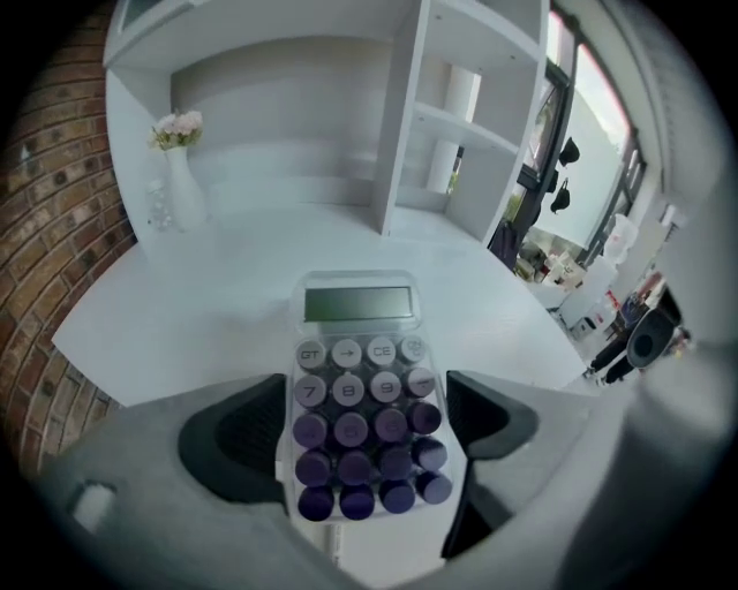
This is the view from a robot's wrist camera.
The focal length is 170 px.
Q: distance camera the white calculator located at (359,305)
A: 4.5 in.
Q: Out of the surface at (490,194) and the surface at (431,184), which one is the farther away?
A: The surface at (431,184).
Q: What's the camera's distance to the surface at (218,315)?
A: 6.4 in.
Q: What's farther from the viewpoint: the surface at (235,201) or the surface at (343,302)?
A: The surface at (235,201).
